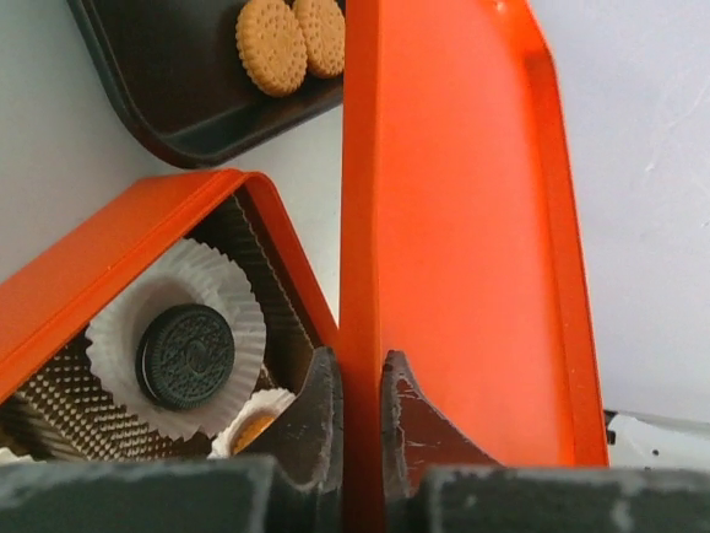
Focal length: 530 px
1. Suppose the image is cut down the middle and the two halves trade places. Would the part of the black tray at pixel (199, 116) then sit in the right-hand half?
Yes.
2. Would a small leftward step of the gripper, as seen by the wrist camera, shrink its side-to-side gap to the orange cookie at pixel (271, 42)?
Yes.
